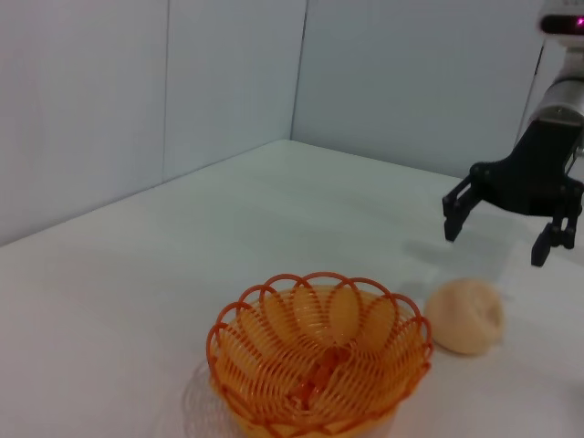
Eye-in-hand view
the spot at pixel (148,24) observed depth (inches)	23.5
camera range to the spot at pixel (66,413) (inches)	13.1
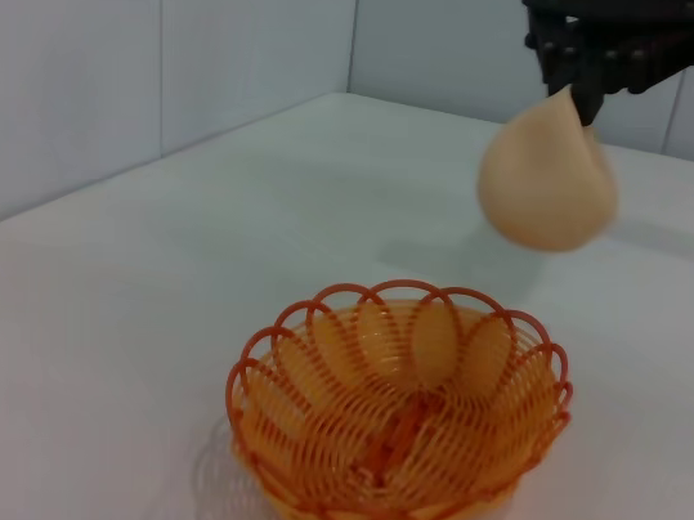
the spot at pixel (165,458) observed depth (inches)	13.4
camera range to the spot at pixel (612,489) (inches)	14.1
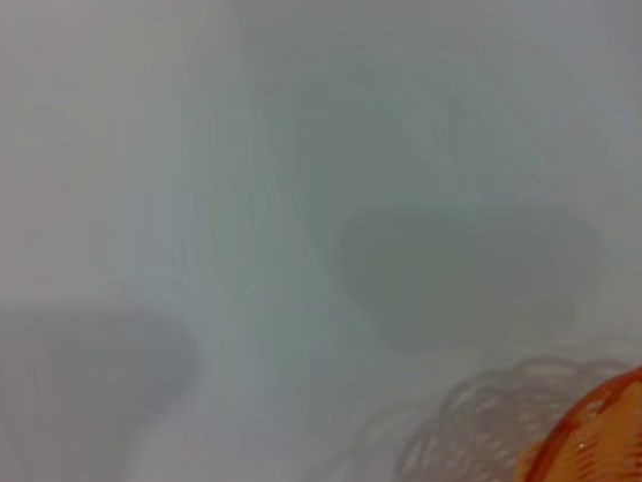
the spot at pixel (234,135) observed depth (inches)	9.5
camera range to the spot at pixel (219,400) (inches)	7.9
